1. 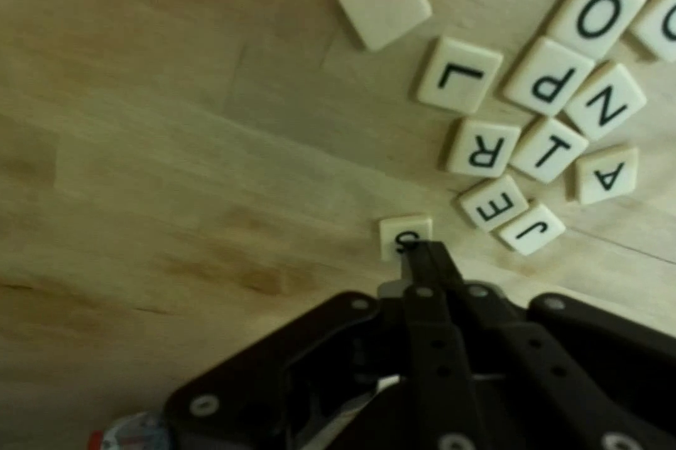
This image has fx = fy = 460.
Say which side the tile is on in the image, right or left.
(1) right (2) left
1
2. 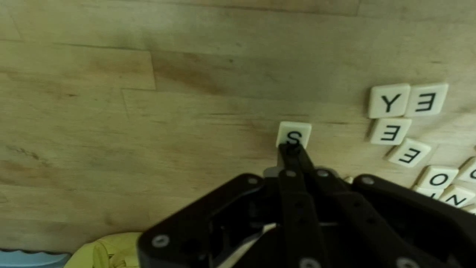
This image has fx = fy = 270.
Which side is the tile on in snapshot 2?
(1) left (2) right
2
